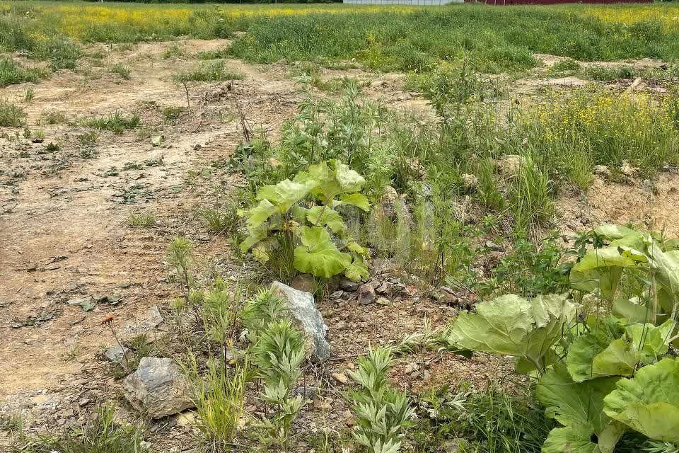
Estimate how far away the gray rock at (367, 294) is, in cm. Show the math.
Opposite edges: (367, 282), (367, 305)
Actual size ≈ 13.1 cm
Apparent size = 305 - 282 = 23 px
Focal length ≈ 540 px
Depth = focal length * actual size / apparent size = 540 * 13.1 / 23 = 307.6 cm
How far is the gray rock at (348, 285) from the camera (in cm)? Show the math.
Opposite edges: (339, 282), (359, 288)
Actual size ≈ 12.9 cm
Apparent size = sqrt((359 - 339)^2 + (288 - 282)^2) = 21 px
Depth = focal length * actual size / apparent size = 540 * 12.9 / 21 = 331.7 cm
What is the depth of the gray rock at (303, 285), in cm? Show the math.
Opposite edges: (290, 284), (317, 284)
Actual size ≈ 16.0 cm
Apparent size = 317 - 290 = 27 px
Depth = focal length * actual size / apparent size = 540 * 16.0 / 27 = 320.0 cm
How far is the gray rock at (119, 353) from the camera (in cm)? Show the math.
Opposite edges: (103, 354), (130, 354)
Actual size ≈ 13.5 cm
Apparent size = 130 - 103 = 27 px
Depth = focal length * actual size / apparent size = 540 * 13.5 / 27 = 270.0 cm
